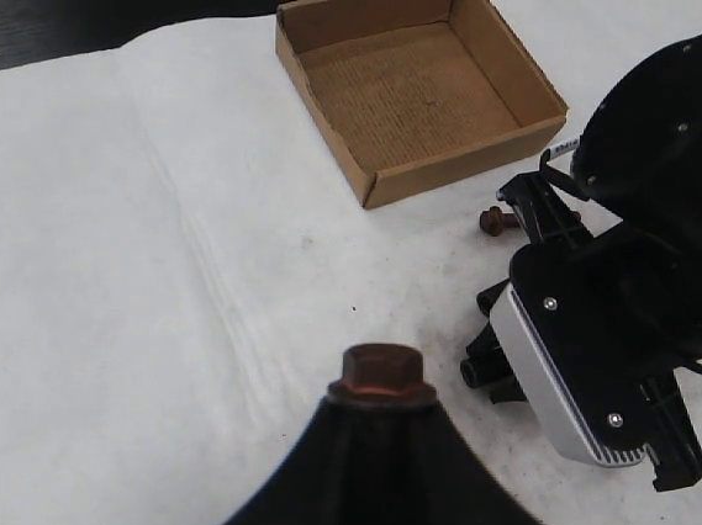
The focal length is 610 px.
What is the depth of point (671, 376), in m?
0.238
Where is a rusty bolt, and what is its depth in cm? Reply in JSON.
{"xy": [380, 372], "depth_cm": 10.8}
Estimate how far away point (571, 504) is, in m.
0.336
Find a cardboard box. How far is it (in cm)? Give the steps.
Location: (416, 93)
Edges: (309, 113), (521, 42)
Span in the image = sqrt((521 - 309)^2 + (113 - 42)^2) = 224 px
Real span: about 16.7 cm
Distance = focal length * real span / span in the image = 610 * 16.7 / 224 = 45.5 cm
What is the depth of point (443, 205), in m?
0.416
